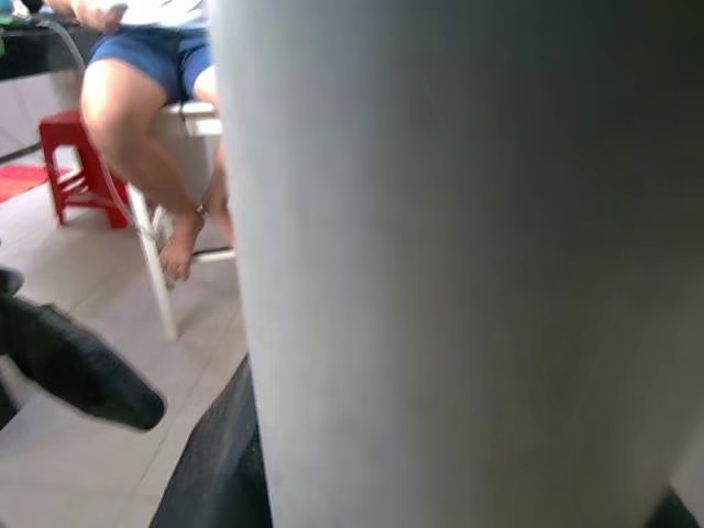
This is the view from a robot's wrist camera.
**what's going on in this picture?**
a big, blurry grey surface blocks most of the view, while on the left a barefoot person in blue shorts sits on a white stool near a red stool on a tiled floor.

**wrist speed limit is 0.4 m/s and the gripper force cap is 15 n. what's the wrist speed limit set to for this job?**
the wrist speed limit is 0.4 m/s.

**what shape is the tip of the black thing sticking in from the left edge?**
blunt and rounded

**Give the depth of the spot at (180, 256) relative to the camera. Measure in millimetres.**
Depth: 977 mm.

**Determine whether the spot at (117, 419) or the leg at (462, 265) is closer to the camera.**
The closer one is the leg at (462, 265).

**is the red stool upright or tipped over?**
the red stool is standing upright.

